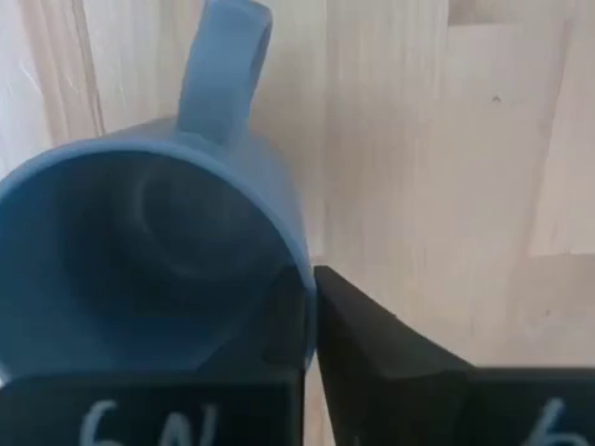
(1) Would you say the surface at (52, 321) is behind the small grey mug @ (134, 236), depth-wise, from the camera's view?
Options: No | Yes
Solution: No
